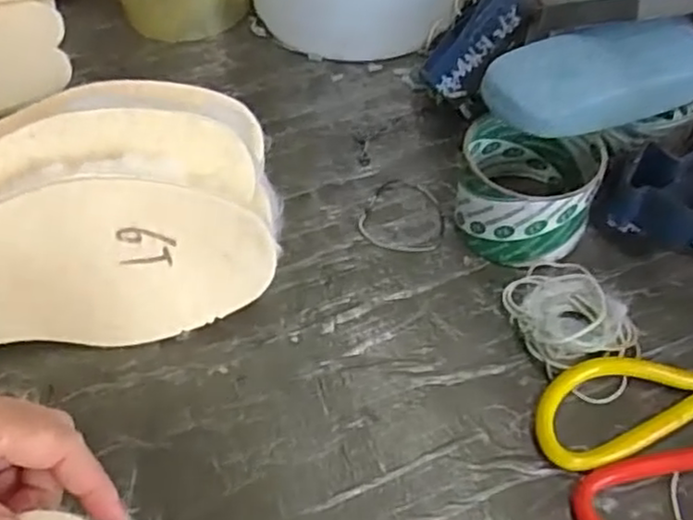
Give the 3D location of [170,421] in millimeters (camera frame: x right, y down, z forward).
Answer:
(-93, 85, 384)

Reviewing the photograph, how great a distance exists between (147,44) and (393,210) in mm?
266

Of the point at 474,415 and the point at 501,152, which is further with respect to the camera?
the point at 501,152

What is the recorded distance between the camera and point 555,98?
1.283 feet

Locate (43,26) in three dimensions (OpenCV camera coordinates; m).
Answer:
(-0.245, -0.189, 0.585)

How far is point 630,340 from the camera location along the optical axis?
0.404 metres

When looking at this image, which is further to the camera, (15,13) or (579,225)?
(15,13)

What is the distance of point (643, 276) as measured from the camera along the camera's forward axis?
43.6 cm

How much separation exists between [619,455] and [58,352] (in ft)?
1.006

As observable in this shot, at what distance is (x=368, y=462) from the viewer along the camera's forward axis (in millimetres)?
368

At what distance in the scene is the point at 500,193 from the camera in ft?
1.323

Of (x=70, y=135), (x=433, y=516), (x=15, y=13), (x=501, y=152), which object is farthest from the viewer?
(x=15, y=13)

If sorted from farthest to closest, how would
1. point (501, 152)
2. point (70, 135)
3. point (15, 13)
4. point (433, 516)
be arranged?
point (15, 13), point (501, 152), point (70, 135), point (433, 516)

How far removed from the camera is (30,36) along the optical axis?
0.577 m

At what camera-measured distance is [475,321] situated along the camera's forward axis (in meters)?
0.419

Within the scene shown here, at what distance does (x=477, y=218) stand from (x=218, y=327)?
0.164m

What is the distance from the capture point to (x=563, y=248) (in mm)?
435

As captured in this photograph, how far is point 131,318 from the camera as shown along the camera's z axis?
403mm

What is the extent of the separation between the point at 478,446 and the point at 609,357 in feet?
0.287

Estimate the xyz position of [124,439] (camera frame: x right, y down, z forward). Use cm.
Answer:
(-11.6, 9.4, 37.9)

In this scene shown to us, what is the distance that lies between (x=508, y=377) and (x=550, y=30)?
20.7cm

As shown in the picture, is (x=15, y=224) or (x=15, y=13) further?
(x=15, y=13)

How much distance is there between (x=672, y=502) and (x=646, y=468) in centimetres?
2.0
